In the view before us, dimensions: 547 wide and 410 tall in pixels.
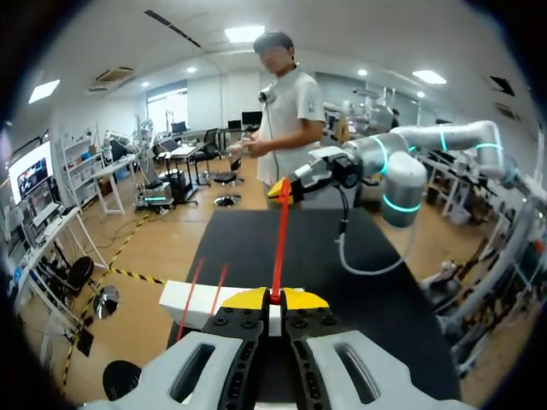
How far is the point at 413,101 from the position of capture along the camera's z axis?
3.425 meters

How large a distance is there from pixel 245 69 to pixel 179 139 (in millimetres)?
2686

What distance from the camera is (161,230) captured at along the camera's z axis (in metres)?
1.828

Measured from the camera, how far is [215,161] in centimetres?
414.3

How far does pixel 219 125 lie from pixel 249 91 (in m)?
1.247

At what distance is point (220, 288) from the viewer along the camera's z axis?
1.019 feet

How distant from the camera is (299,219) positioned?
71.2 cm

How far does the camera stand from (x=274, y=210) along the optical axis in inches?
30.03

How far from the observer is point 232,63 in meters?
2.994

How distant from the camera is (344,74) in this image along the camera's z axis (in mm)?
3490

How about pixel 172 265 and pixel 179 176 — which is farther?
pixel 179 176

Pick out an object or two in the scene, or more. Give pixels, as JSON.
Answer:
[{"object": "red tape", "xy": [281, 243]}]

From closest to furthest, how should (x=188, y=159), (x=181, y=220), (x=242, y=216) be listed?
(x=242, y=216) < (x=181, y=220) < (x=188, y=159)

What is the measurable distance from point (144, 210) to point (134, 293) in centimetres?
154.2

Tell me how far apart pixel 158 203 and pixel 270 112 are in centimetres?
216.3

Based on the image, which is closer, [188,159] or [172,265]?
[172,265]

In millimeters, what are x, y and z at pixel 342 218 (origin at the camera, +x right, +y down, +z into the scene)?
(269, 30, 722)

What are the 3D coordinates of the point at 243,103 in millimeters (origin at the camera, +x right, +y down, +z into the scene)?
(-884, -2758, 4007)
